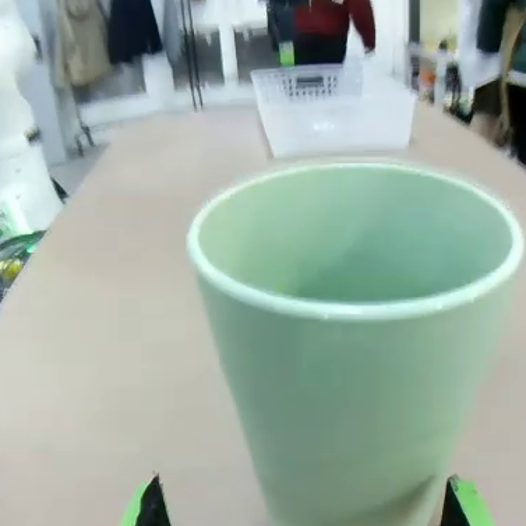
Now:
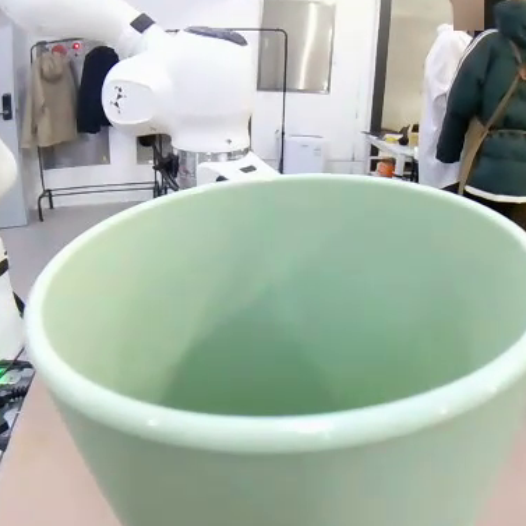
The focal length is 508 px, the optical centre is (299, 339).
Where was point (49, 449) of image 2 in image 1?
[71, 256]
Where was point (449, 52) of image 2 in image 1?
out of view
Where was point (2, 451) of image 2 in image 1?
hidden
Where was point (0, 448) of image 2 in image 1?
hidden
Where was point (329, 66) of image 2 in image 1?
out of view
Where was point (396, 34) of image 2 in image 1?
out of view
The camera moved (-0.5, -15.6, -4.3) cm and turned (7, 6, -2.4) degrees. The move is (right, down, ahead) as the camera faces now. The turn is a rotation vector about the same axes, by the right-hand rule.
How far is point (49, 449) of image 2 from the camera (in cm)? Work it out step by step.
Match in image 1: (71, 256)
Lens distortion: too large to triangulate
Estimated depth: about 49.2 cm
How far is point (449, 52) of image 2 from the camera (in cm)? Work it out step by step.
Match in image 1: out of view, so can't triangulate
Estimated depth: about 177.6 cm
